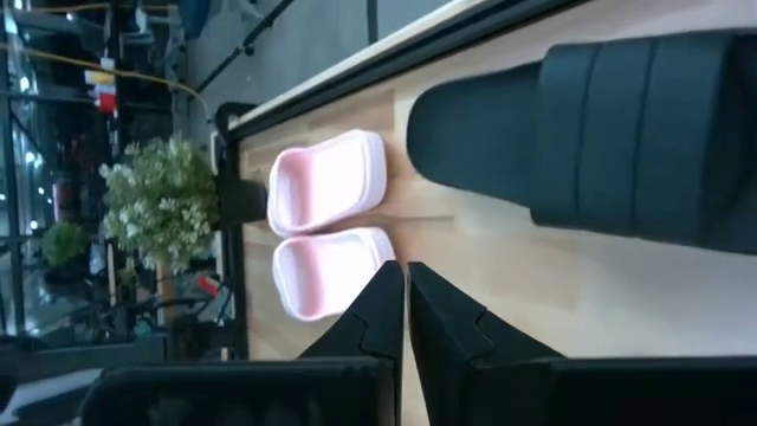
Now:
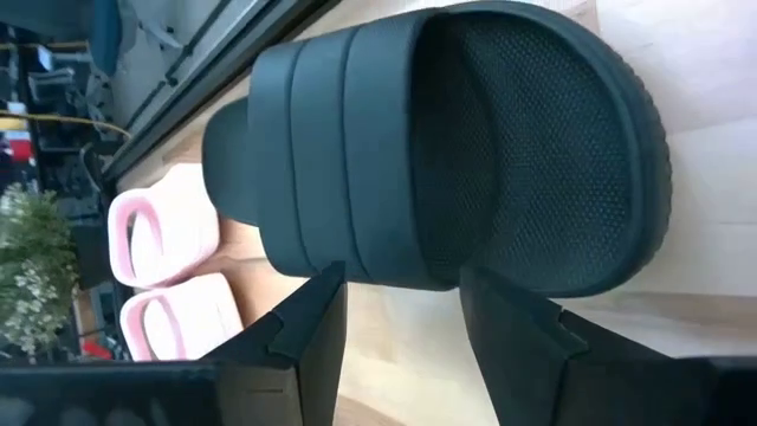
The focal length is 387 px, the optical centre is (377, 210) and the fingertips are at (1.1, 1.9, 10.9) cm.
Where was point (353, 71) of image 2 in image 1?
[661, 76]
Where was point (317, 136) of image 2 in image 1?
[613, 123]
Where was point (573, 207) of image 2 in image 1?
out of view
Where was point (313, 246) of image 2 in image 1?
[589, 203]
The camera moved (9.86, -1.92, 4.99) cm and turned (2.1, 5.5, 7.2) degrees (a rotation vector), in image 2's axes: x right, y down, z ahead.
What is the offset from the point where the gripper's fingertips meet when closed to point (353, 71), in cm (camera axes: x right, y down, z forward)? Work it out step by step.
In image 1: (661, 76)
Lens distortion: small
Corrected for the turn = (661, 76) rotated by (-2.1, -5.5, -7.2) degrees = (588, 69)
Shift in x = 588 - 353 = 235 px
Pixels from centre = 588 - 377 = 211 px
Depth = (focal length × move right - pixels from centre × move ahead) / shift = (387 × 9.86 - 211 × 4.99) / 235 = (3815.82 - 1052.89) / 235 = 2762.93 / 235 = 11.8 cm
Right of the camera = (x - centre x) × depth / focal length = (353 - 377) × 11.8 / 387 = -0.7 cm
Down from the camera = (y - centre y) × depth / focal length = (71 - 210) × 11.8 / 387 = -4.2 cm
Offset = (right, down, depth) - fingertips = (-0.7, -4.2, 11.8) - (1.1, 1.9, 10.9) = (-1.8, -6.1, 0.9) cm
Between the fingers? no
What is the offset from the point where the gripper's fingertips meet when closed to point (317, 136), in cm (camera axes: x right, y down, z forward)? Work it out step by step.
In image 1: (613, 123)
Lens distortion: small
Corrected for the turn = (613, 123) rotated by (-2.1, -5.5, -7.2) degrees = (552, 117)
Shift in x = 552 - 317 = 235 px
Pixels from centre = 552 - 377 = 175 px
Depth = (focal length × move right - pixels from centre × move ahead) / shift = (387 × 9.86 - 175 × 4.99) / 235 = (3815.82 - 873.25) / 235 = 2942.57 / 235 = 12.5 cm
Right of the camera = (x - centre x) × depth / focal length = (317 - 377) × 12.5 / 387 = -1.9 cm
Down from the camera = (y - centre y) × depth / focal length = (136 - 210) × 12.5 / 387 = -2.4 cm
Offset = (right, down, depth) - fingertips = (-1.9, -2.4, 12.5) - (1.1, 1.9, 10.9) = (-3.0, -4.3, 1.6) cm
Between the fingers? no
